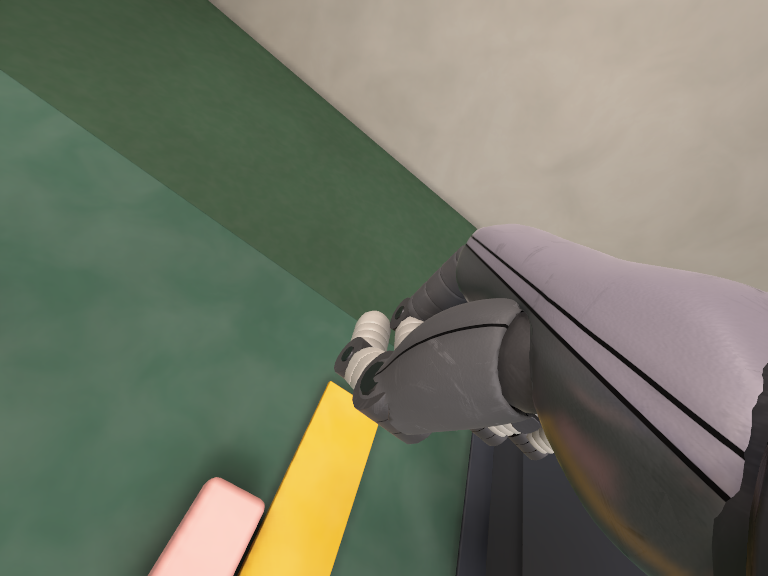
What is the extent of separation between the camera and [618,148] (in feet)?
5.74

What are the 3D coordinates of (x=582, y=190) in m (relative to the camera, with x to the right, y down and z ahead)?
(1.068, -0.524, 1.922)

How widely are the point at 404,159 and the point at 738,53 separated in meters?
1.46

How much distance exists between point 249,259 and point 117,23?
176.0 centimetres

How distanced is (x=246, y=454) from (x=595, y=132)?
206.2 cm

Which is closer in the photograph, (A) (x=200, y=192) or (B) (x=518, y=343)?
(B) (x=518, y=343)

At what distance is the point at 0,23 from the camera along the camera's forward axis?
1.11 m

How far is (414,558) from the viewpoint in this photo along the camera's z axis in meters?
0.24

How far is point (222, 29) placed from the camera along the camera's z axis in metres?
1.78

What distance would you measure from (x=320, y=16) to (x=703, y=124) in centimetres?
184.1

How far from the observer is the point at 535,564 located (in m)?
0.20

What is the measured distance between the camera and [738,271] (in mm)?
1965

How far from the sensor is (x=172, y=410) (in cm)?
21.0

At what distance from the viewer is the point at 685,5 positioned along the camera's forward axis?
4.514 ft

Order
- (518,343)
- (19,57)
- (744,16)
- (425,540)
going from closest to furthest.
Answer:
(518,343)
(425,540)
(19,57)
(744,16)

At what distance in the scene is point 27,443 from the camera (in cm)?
17.0

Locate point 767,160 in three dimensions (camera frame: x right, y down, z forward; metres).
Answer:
(1.731, -0.576, 1.613)

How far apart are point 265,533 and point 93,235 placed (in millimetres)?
214

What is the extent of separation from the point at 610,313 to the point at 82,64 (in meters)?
1.73

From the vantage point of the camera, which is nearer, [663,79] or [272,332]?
[272,332]

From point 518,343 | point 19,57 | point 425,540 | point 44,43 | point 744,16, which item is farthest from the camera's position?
point 744,16

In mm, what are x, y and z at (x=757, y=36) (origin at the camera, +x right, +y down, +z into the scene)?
(1437, -968, 1375)

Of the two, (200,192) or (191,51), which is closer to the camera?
(200,192)
